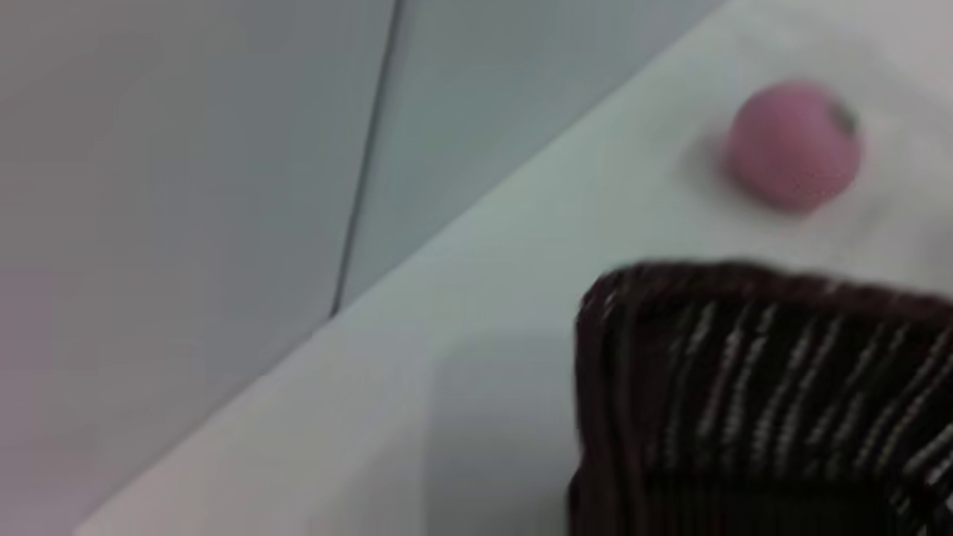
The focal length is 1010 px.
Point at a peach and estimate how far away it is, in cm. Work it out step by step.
Position in the image: (795, 144)
Endpoints: (747, 100), (840, 193)
Size in the image = √((840 − 747)² + (193 − 100)²) = 132 px
True size ≈ 6.2 cm
Depth = focal length × true size ÷ size in the image = 1010 × 6.2 ÷ 132 = 47.4 cm
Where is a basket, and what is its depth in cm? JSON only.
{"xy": [753, 404], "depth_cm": 38.5}
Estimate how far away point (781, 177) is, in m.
0.494
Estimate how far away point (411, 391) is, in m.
0.400
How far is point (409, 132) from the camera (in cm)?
36.7
